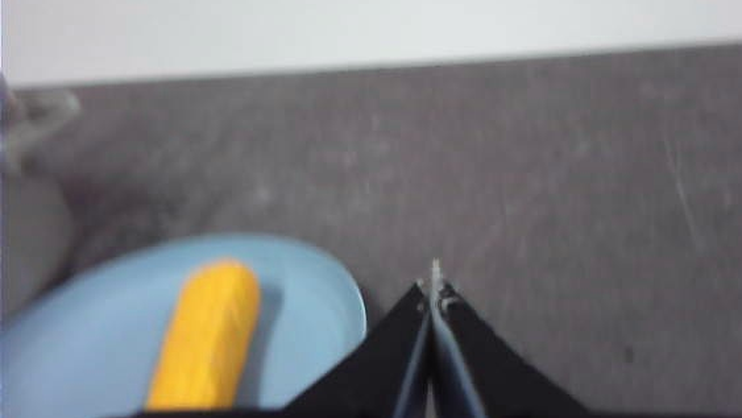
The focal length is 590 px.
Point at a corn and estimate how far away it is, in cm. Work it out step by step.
Pixel: (215, 315)
Edge pixels: (169, 328), (247, 351)
Apparent size = sqrt((247 - 169)**2 + (351 - 328)**2) = 81 px
Real size ~ 4.0 cm
Distance = focal length * real size / apparent size = 590 * 4.0 / 81 = 29.1 cm
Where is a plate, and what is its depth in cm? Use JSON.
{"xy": [81, 351], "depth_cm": 33.3}
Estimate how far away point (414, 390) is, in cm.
10.0
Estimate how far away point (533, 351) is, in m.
0.321
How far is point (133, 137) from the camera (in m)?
0.619
